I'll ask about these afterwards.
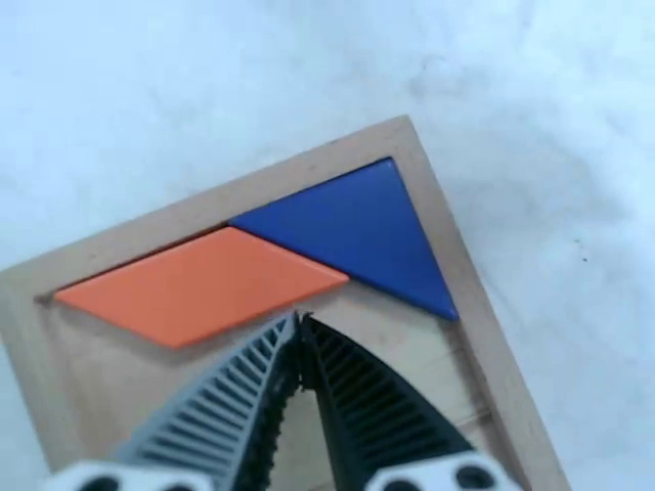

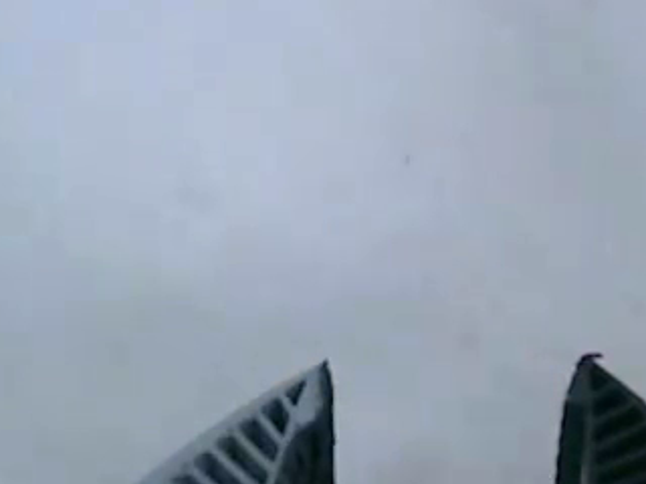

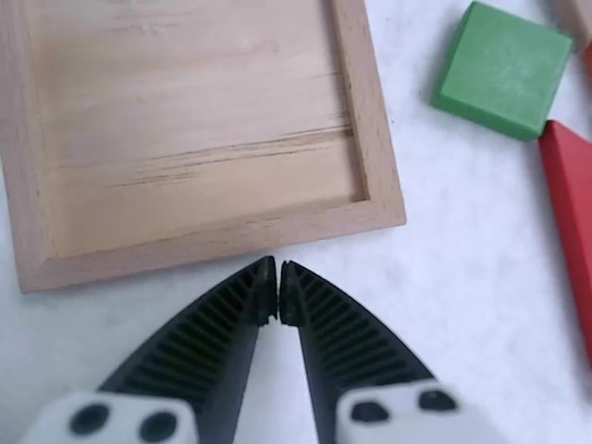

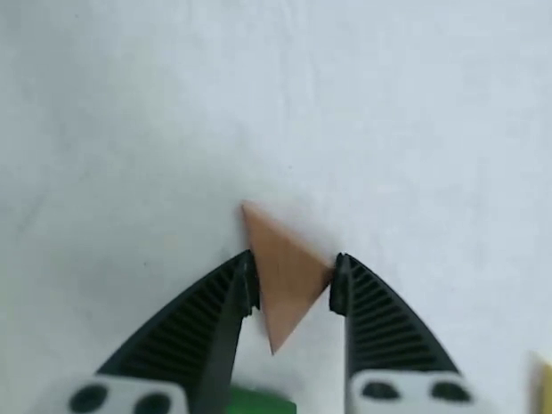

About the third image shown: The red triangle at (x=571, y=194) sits 13.0cm from the camera.
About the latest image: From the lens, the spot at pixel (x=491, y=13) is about 10.8cm away.
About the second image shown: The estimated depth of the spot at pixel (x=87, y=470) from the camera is 15.7cm.
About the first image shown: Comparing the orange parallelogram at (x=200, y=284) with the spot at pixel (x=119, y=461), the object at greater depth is the orange parallelogram at (x=200, y=284).
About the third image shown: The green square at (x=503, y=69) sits 13.1cm from the camera.
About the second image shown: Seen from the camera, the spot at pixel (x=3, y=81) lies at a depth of 16.5cm.
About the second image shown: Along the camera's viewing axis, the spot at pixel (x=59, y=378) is 15.9cm out.
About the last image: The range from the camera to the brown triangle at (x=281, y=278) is 12.4cm.
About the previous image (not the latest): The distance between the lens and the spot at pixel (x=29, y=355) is 13.0cm.
